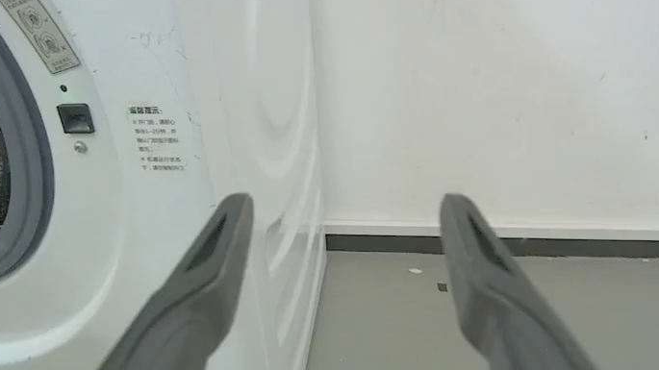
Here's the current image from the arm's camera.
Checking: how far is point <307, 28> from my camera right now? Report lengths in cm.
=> 71.4 centimetres
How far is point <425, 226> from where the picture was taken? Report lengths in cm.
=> 90.8 centimetres
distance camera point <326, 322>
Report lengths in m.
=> 0.801 metres
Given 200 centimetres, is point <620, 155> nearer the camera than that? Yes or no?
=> Yes
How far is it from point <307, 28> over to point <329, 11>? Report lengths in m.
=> 0.069 metres
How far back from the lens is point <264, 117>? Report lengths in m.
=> 0.464 metres
